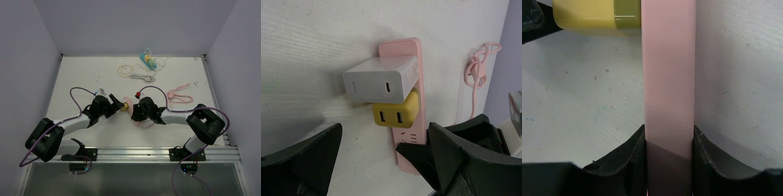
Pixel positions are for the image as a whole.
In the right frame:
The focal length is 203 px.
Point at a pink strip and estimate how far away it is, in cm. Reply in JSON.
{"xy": [668, 56], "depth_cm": 10.2}
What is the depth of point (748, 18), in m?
0.123
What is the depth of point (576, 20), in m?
0.100
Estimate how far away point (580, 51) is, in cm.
18.2
